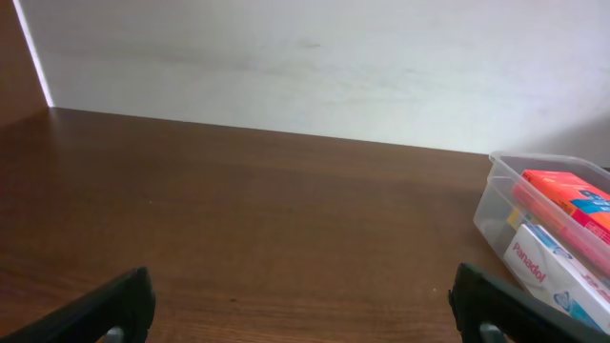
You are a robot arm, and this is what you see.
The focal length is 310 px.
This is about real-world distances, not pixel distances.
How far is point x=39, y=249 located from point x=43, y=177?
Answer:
I get 160 millimetres.
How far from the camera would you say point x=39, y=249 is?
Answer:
Roughly 316 millimetres from the viewpoint.
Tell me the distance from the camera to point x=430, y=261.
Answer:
It's 347 millimetres away.
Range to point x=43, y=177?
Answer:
426 millimetres or so.
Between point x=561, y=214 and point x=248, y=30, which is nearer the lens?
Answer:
Point x=561, y=214 is closer.
